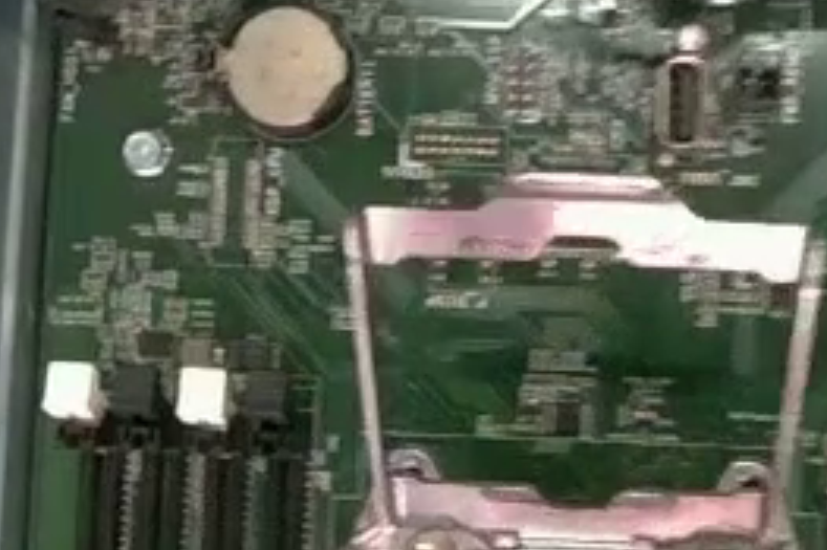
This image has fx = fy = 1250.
The span of the round coin battery from edge to edge is 23mm.
The distance of the round coin battery at [284, 67] from the cpu cover at [580, 234] is about 55mm.
The cpu cover has a depth from the camera of 206mm.
